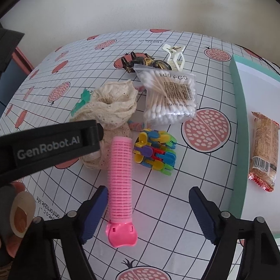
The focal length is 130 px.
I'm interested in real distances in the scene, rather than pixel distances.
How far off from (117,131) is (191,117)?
82mm

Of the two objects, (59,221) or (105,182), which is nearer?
(59,221)

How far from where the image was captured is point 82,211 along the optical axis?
0.232ft

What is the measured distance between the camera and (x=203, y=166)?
0.432ft

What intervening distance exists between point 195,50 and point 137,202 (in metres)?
0.316

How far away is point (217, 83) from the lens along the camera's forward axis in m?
0.176

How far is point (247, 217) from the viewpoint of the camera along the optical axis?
9.2 centimetres

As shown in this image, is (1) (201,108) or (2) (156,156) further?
(1) (201,108)

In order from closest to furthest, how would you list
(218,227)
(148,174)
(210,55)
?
(218,227) < (148,174) < (210,55)

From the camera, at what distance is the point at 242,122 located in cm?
12.4

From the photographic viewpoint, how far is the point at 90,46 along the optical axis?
0.355 metres

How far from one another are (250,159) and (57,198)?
9.98 inches

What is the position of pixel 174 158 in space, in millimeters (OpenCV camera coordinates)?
(29, 16, 109)

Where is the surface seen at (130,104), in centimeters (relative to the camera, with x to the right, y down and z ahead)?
(-1.1, -3.9, 14.4)

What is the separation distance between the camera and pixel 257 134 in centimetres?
10.7

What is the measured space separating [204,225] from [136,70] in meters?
0.182

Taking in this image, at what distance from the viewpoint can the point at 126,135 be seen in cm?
14.7
